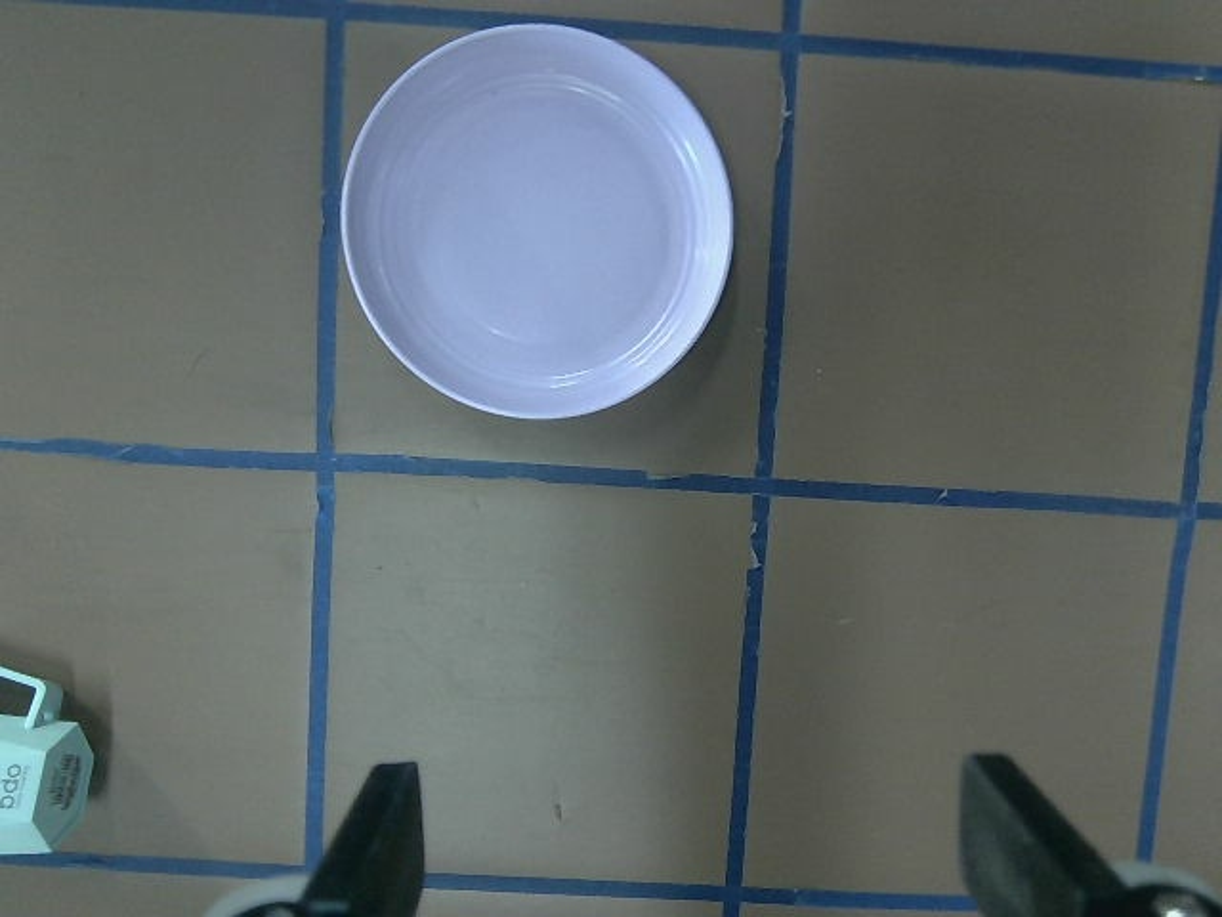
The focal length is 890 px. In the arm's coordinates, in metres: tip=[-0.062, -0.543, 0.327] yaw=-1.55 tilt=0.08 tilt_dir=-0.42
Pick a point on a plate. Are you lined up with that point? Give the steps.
Plate: pixel (541, 214)
Going straight down, the gripper lands at: (624, 538)
Offset right in the picture ≈ -0.040 m
Offset up in the picture ≈ 0.179 m
Picture right, in the arm's axes = (cos(yaw), sin(yaw)) = (cos(-1.55), sin(-1.55)) = (0.021, -1.000)
Picture up, in the arm's axes = (-sin(yaw), cos(yaw)) = (1.000, 0.021)
Move = offset right × picture right + offset up × picture up = -0.040 × (0.021, -1.000) + 0.179 × (1.000, 0.021) = (0.178, 0.044) m
Goal = tip + move = (-0.062, -0.543) + (0.178, 0.044) = (0.116, -0.499) m
Distance to move = √(0.178² + 0.044²) = 0.183 m
Lined up (within 0.02 m)? 0.183 ≥ 0.02, so no
